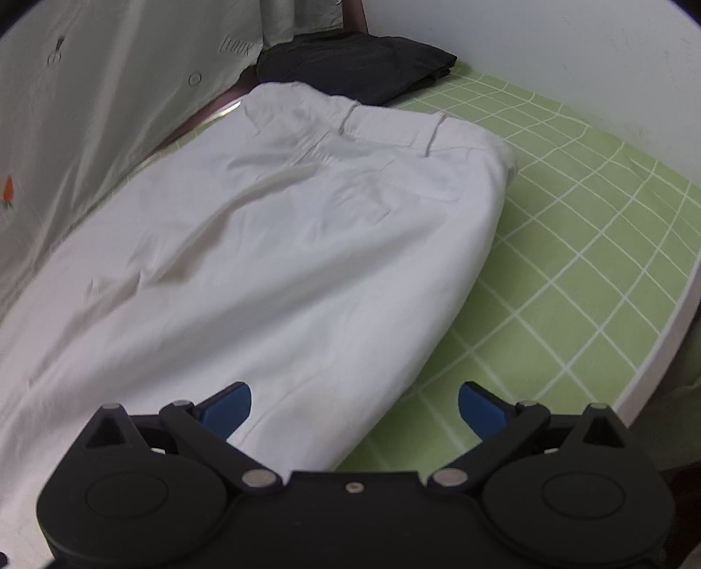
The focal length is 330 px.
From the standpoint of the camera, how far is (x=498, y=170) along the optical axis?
180 millimetres

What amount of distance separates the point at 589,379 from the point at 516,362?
0.052m

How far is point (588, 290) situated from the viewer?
0.193 metres

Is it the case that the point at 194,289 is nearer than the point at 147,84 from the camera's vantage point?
Yes

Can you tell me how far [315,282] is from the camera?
0.657 ft

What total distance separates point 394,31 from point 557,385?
2.008 ft

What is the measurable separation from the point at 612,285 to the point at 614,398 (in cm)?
8.8

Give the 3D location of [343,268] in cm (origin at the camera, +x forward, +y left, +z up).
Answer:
(20.0, 0.8, 2.2)

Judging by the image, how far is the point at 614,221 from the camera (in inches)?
8.36

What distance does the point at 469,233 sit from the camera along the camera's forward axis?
0.166m

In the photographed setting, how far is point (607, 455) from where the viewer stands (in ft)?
0.165

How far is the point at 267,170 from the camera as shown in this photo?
11.28 inches

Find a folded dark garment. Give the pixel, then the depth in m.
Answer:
(355, 66), 0.382 m

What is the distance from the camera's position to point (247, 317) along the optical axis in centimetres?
20.0

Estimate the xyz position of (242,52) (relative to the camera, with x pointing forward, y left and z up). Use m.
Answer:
(0.434, 0.207, 0.458)

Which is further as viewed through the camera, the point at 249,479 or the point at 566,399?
the point at 566,399

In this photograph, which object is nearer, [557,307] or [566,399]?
[566,399]

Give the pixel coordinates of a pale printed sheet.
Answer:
(88,88)

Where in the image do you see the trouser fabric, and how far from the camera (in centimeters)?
(272, 245), 23.8 centimeters

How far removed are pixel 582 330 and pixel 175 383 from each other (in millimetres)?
281
